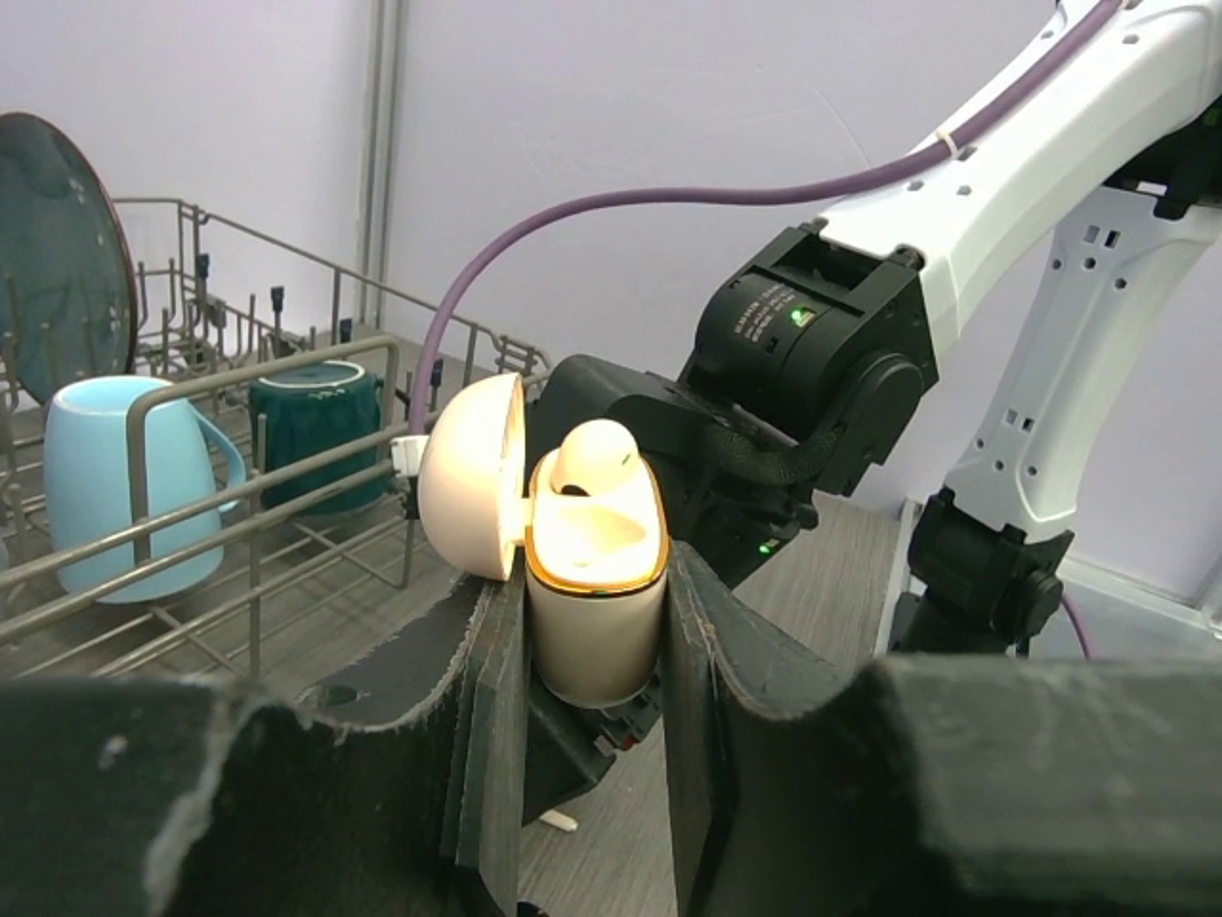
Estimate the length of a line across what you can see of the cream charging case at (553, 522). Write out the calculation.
Physical size: about 5.0 cm
Edges: (453, 400), (657, 648)
Size in pixels = sqrt((657 - 453)^2 + (648 - 400)^2) = 321 px
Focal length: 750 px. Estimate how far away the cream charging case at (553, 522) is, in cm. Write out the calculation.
Depth = focal length * physical size / size in pixels = 750 * 5.0 / 321 = 11.7 cm
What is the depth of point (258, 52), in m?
0.749
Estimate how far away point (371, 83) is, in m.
0.883
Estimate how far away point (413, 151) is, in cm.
91.7
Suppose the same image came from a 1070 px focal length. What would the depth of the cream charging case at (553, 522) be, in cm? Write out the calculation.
Depth = focal length * physical size / size in pixels = 1070 * 5.0 / 321 = 16.7 cm
